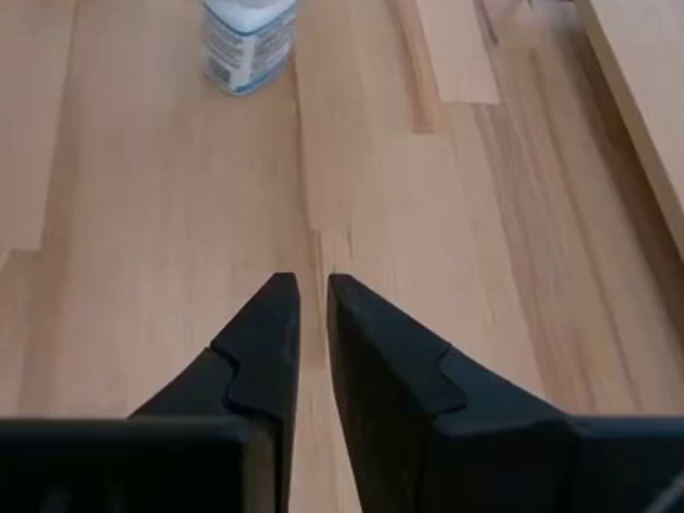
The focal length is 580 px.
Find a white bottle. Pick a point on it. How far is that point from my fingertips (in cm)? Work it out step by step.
Where the fingertips would meet: pixel (320, 296), depth ≈ 10.9 cm
White bottle: pixel (250, 13), depth ≈ 29.8 cm
Ahead = object depth - fingertip depth = 29.8 - 10.9 = 18.9 cm
Right of the fingertips ≈ -1.8 cm
Down from the fingertips ≈ -11.4 cm
Straight-line distance = √(ahead² + right² + down²) = √(18.9² + (-1.8)² + (-11.4)²) = 22.1 cm
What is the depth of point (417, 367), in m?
0.069
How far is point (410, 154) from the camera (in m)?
0.347
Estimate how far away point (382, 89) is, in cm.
36.7
